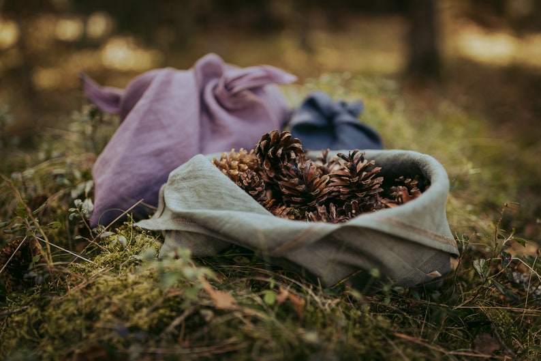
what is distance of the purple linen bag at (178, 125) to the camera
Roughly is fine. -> Approximately 547 millimeters
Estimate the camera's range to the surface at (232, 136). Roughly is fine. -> Approximately 567 millimeters
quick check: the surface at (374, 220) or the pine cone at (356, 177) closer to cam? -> The surface at (374, 220)
